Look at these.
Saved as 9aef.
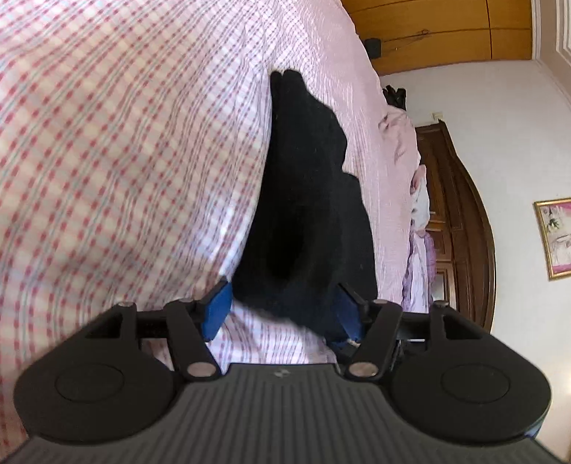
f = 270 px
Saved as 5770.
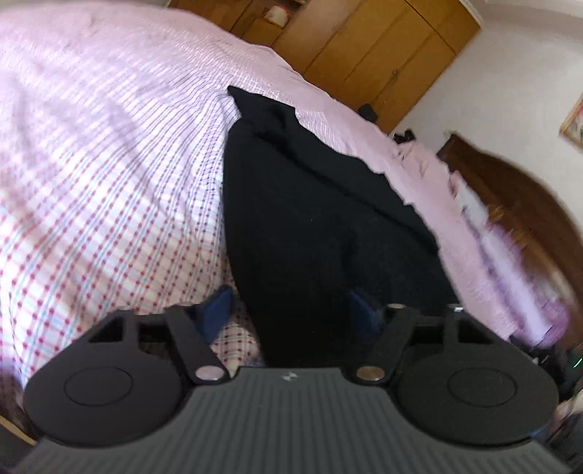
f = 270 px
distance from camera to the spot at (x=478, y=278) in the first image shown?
1.59 meters
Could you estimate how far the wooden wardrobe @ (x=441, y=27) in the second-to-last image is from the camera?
1.95 meters
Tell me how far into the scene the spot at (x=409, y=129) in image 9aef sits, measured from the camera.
1.60 meters
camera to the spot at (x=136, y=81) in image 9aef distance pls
0.12 meters
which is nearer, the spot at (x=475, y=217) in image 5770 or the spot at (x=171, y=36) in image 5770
The spot at (x=171, y=36) in image 5770
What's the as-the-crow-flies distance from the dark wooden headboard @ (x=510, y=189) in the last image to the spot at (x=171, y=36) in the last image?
2.18 meters
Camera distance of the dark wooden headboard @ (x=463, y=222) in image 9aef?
1.76 meters
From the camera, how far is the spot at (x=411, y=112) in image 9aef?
2.44 meters
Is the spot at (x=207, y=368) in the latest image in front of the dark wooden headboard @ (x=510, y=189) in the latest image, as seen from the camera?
Yes
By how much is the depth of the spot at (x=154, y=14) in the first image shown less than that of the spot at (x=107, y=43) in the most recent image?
0.16 meters
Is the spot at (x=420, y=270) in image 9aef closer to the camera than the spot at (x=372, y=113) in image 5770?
Yes
